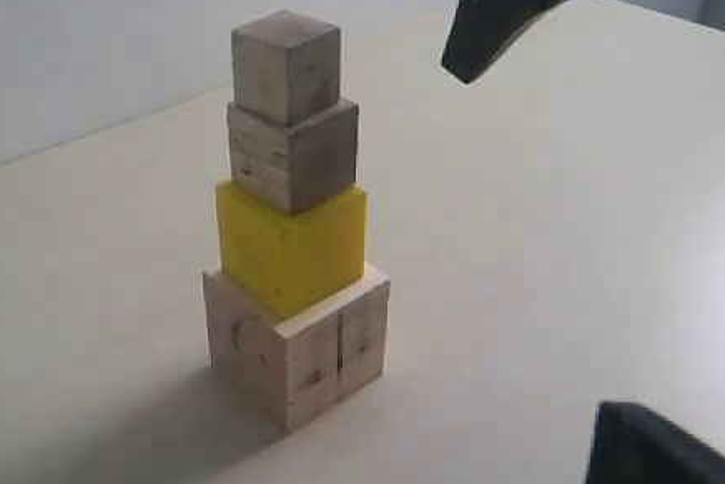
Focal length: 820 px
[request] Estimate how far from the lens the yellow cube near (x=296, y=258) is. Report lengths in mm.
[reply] around 427 millimetres
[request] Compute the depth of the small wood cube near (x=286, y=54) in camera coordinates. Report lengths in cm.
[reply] around 37.9 centimetres
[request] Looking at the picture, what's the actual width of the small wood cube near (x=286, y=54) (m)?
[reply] around 0.053 metres
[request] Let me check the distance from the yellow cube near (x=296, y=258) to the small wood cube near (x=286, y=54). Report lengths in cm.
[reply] around 10.8 centimetres
